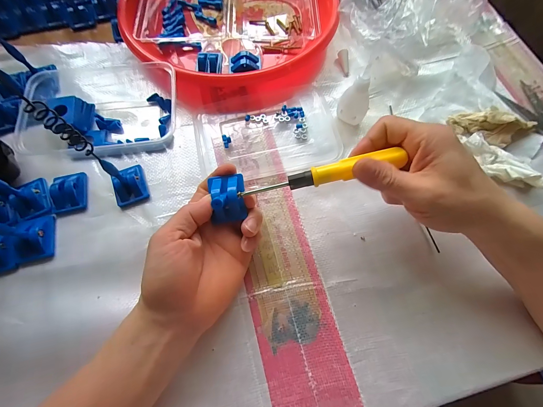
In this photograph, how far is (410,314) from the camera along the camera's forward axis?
24.5cm

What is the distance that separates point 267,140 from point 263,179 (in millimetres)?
53

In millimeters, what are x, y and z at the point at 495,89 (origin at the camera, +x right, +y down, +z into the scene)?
(301, -154, 345)

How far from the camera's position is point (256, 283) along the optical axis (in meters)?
0.255

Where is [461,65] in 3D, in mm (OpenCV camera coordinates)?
(265, -193, 360)

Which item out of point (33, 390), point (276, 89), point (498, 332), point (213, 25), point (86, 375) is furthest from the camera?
point (213, 25)

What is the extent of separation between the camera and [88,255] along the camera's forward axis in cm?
26.3

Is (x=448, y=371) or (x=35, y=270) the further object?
(x=35, y=270)

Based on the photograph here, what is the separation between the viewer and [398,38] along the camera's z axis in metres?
0.333

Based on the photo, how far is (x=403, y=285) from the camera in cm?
25.5

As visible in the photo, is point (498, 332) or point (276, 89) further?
point (276, 89)

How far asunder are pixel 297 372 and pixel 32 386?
8.75 inches

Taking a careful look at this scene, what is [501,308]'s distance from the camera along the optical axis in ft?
0.795

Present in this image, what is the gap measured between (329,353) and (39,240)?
0.304 m

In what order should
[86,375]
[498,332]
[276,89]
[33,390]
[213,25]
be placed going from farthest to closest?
1. [213,25]
2. [276,89]
3. [498,332]
4. [33,390]
5. [86,375]

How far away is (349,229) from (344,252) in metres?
0.027

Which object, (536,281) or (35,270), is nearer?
(536,281)

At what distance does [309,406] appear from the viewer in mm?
216

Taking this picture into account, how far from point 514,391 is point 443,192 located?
4.638 ft

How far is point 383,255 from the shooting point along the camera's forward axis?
0.267 metres

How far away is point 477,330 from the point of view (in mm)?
240

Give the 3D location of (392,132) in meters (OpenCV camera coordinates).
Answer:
(0.100, -0.059, 0.213)

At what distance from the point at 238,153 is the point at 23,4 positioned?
42.0cm
